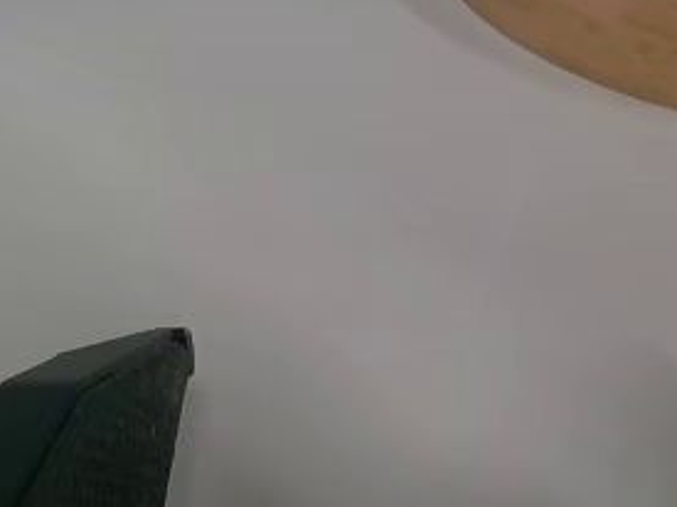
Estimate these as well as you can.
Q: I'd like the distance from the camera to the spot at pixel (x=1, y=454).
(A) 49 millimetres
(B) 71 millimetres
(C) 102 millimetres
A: (B) 71 millimetres
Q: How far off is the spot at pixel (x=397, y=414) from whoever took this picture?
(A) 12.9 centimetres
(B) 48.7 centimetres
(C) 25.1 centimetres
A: (A) 12.9 centimetres
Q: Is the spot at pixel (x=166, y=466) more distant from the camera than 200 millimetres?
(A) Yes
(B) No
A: (B) No
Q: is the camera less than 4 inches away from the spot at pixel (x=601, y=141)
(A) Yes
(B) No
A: (B) No
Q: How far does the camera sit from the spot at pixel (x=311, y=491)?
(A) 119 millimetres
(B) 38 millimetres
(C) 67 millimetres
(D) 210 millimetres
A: (A) 119 millimetres
